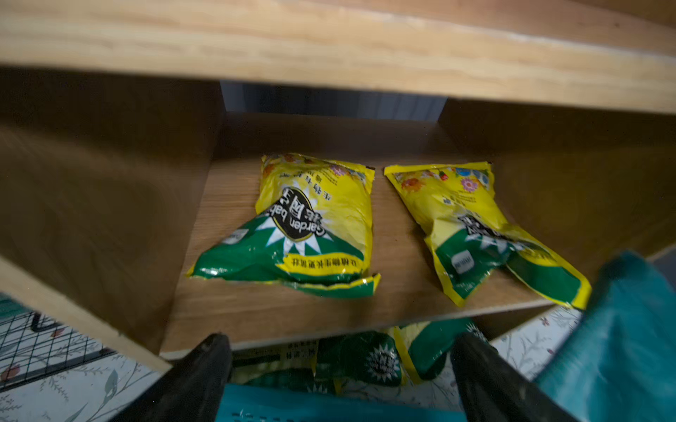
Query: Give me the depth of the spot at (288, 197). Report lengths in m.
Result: About 0.157 m
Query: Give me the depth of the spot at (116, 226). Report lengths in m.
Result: About 0.106 m
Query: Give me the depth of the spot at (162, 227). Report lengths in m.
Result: About 0.144 m
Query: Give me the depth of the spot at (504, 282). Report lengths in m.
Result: About 0.193 m
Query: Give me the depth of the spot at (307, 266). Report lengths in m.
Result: About 0.143 m
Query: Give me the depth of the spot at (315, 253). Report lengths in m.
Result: About 0.147 m
